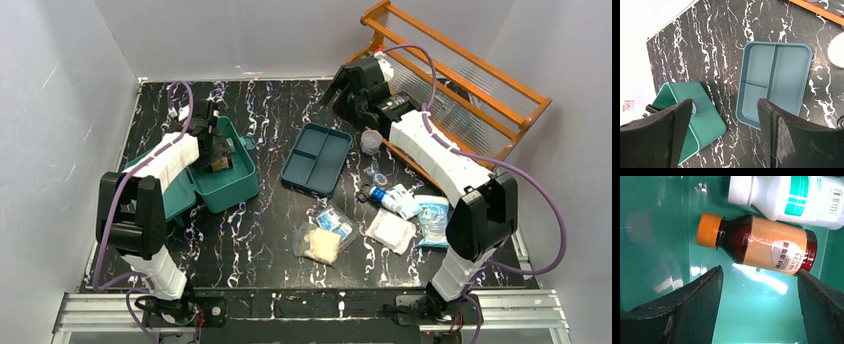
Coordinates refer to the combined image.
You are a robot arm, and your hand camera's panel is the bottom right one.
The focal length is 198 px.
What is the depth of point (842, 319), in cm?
6.9
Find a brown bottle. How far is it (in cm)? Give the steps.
Location: (765, 248)
Edge pixels: (698, 229), (816, 254)
Span in pixels = sqrt((816 - 698)^2 + (254 - 229)^2) = 121 px
True span ≈ 10.5 cm
Depth = focal length * true span / span in pixels = 198 * 10.5 / 121 = 17.2 cm
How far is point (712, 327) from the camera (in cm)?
12.6
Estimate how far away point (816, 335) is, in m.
0.100
